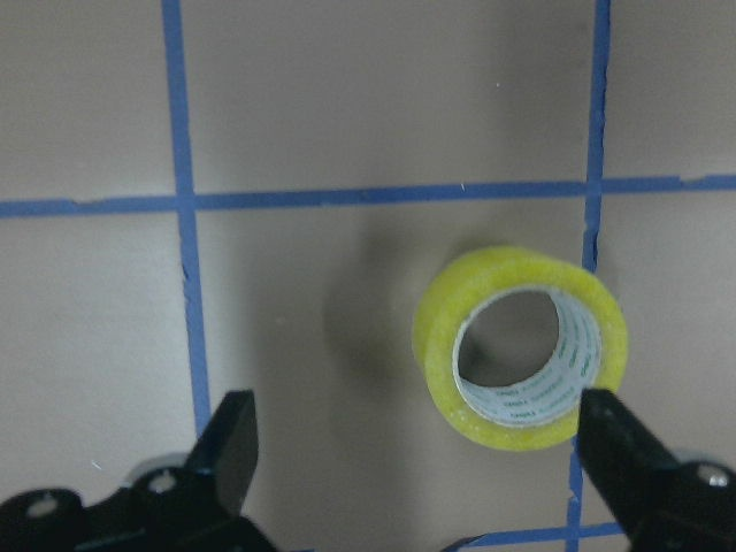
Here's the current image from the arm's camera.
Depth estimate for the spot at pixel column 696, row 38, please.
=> 31.3 cm
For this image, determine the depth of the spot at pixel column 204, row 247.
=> 31.2 cm
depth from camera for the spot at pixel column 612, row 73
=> 31.2 cm
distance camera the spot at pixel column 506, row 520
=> 36.2 cm
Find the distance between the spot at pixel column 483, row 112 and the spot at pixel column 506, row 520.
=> 26.6 cm
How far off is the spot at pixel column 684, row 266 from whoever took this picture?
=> 33.8 cm
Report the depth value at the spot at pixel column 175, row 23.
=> 28.9 cm
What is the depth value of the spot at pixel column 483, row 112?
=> 31.1 cm
